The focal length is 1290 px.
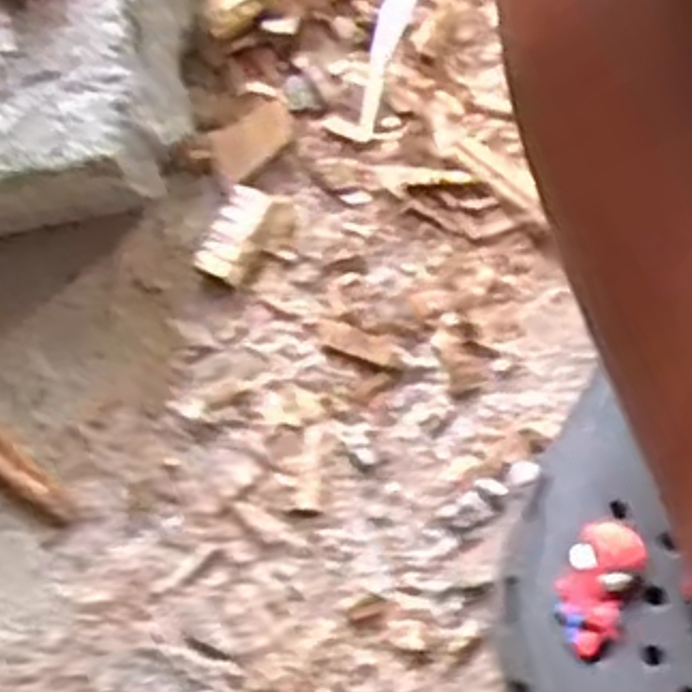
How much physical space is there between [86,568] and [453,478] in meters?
0.152

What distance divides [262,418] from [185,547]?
60 millimetres

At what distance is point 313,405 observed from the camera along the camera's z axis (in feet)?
1.754

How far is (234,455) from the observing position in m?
0.529

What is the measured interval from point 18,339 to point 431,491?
7.33 inches

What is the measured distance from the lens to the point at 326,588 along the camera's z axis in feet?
1.689

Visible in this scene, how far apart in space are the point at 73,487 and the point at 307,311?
12.1 cm

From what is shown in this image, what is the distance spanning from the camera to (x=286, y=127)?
1.879ft

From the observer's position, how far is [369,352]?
0.540 m

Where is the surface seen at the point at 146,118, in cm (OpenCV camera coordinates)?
(-8.5, -9.7, 54.1)

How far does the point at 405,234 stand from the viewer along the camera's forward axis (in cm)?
55.9

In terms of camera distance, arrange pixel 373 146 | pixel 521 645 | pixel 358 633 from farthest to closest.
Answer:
pixel 373 146, pixel 358 633, pixel 521 645

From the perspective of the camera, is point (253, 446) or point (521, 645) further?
point (253, 446)

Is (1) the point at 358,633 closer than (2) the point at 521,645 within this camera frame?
No

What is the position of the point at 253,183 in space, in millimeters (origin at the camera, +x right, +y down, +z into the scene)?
(-41, -73, 569)

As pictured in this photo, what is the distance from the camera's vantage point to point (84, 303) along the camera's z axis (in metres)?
0.557

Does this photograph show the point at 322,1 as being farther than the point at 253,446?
Yes

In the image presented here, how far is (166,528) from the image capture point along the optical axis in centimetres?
52.3

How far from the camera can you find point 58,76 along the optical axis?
1.706 ft

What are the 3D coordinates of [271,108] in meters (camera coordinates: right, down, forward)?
(-0.034, -0.107, 0.574)

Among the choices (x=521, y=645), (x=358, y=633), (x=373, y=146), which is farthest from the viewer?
(x=373, y=146)

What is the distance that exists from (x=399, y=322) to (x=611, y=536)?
13.4cm

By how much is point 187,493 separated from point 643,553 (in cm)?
18.2
